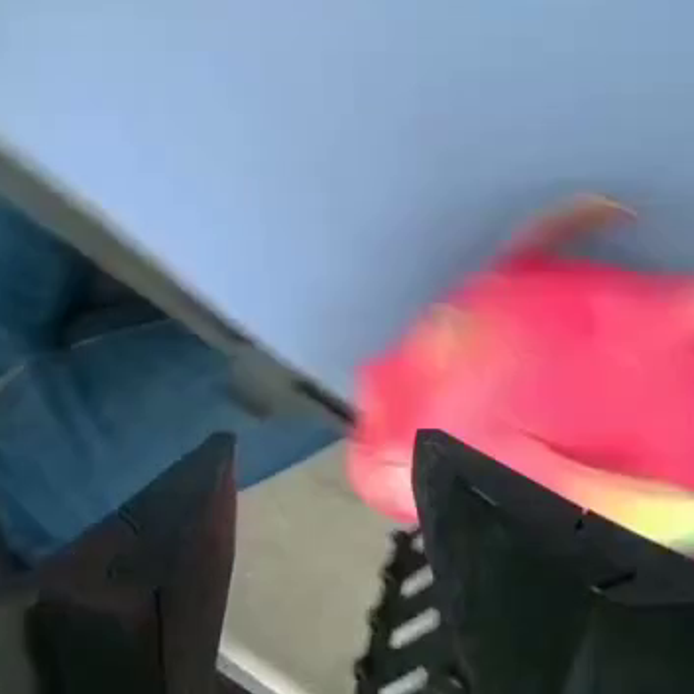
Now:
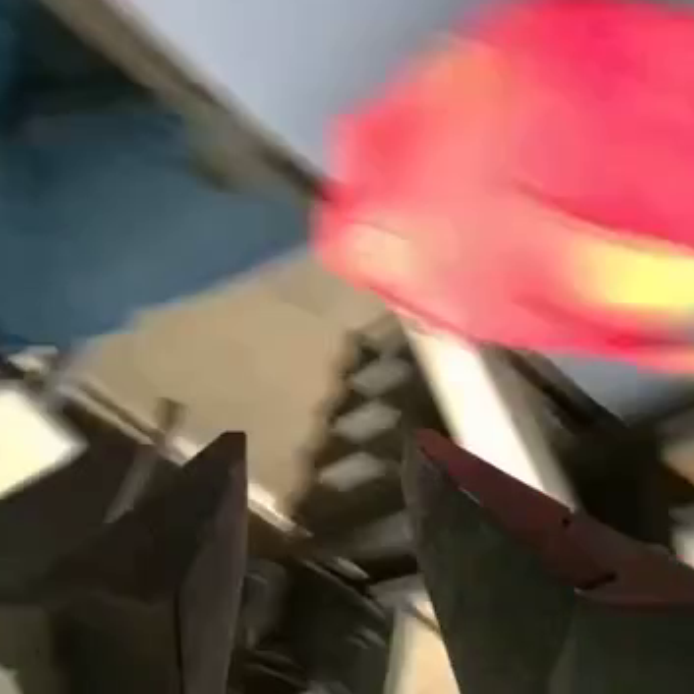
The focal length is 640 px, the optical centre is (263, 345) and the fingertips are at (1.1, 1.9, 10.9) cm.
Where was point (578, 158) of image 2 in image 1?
[561, 403]
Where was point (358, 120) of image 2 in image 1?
[372, 371]
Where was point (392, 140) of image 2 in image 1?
[404, 391]
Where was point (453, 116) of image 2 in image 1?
[450, 370]
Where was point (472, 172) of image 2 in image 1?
[474, 417]
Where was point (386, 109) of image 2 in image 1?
[395, 363]
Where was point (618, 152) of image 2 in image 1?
[592, 397]
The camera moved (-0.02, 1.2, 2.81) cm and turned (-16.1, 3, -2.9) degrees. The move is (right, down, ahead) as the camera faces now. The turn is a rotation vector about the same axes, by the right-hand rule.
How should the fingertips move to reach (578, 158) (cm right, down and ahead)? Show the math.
In image 1: (561, 403)
Lens distortion: small
Without the rotation = (561, 403) rotated by (16.1, -3, 2.9) degrees = (525, 236)
Parallax in y = 236 - 158 = 78 px
Pixels from centre = 236 - 345 = -109 px
Depth = (focal length * move down - pixels from centre * move ahead) / parallax = (640 * 1.2 - (-109) * 2.81) / 78 = (768 - (-306.29)) / 78 = 1074.29 / 78 = 13.8 cm
Right of the camera = (x - centre x) * depth / focal length = (578 - 263) * 13.8 / 640 = 6.8 cm
Down from the camera = (y - centre y) * depth / focal length = (158 - 345) * 13.8 / 640 = -4.0 cm
Offset = (right, down, depth) - fingertips = (6.8, -4.0, 13.8) - (1.1, 1.9, 10.9) = (5.7, -5.9, 2.9) cm
Between the fingers? no
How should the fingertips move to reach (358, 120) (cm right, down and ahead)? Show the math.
In image 1: (372, 371)
Lens distortion: small
Without the rotation = (372, 371) rotated by (16.1, -3, 2.9) degrees = (343, 193)
Parallax in y = 193 - 120 = 73 px
Pixels from centre = 193 - 345 = -152 px
Depth = (focal length * move down - pixels from centre * move ahead) / parallax = (640 * 1.2 - (-152) * 2.81) / 73 = (768 - (-427.12)) / 73 = 1195.12 / 73 = 16.4 cm
Right of the camera = (x - centre x) * depth / focal length = (358 - 263) * 16.4 / 640 = 2.4 cm
Down from the camera = (y - centre y) * depth / focal length = (120 - 345) * 16.4 / 640 = -5.8 cm
Offset = (right, down, depth) - fingertips = (2.4, -5.8, 16.4) - (1.1, 1.9, 10.9) = (1.3, -7.7, 5.5) cm
Between the fingers? no
